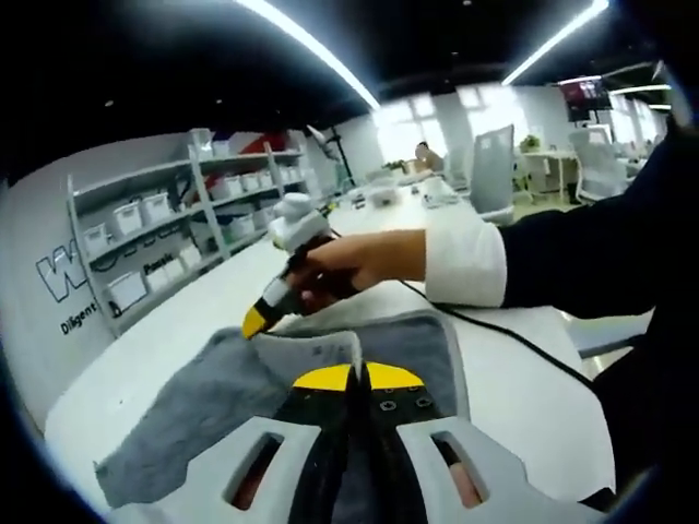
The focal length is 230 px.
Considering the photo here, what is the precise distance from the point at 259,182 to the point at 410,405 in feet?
11.546

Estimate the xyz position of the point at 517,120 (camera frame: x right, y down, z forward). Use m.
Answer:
(3.836, -3.321, 3.652)

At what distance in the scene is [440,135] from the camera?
4.511 metres

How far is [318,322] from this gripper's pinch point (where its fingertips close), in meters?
0.191

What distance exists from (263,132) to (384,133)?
278.8cm

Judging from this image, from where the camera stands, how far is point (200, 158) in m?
2.055

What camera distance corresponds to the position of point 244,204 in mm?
3379

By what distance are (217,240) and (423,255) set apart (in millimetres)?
2551

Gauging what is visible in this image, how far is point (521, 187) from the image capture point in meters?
3.358

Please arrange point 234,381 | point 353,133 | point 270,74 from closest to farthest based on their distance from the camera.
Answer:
point 234,381, point 270,74, point 353,133

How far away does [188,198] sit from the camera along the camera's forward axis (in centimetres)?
238.2

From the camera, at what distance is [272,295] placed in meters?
0.261

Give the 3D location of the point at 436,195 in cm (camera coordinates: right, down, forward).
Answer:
(29.7, -23.8, 77.4)

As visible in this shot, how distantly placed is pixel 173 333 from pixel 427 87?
6.102 metres

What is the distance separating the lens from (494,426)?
0.104m

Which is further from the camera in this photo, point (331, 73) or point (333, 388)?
point (331, 73)

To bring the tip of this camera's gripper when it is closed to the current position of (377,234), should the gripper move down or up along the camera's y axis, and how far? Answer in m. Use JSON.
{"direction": "up", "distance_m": 0.082}

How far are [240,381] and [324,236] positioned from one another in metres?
0.202

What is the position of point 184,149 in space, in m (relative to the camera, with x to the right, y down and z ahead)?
(-2.016, -1.345, 1.961)

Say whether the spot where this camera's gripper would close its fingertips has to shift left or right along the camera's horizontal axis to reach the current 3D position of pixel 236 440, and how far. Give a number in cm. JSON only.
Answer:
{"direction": "left", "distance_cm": 3.5}

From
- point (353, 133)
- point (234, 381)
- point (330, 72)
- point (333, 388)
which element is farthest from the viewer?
point (353, 133)

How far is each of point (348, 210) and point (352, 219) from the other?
364mm

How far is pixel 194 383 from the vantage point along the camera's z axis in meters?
0.207

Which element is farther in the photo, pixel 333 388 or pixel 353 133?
pixel 353 133

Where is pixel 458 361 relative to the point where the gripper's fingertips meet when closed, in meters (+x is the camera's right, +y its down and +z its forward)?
(0.091, 0.034, 0.045)

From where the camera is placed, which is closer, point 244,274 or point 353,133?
point 244,274

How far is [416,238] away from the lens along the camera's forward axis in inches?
9.50
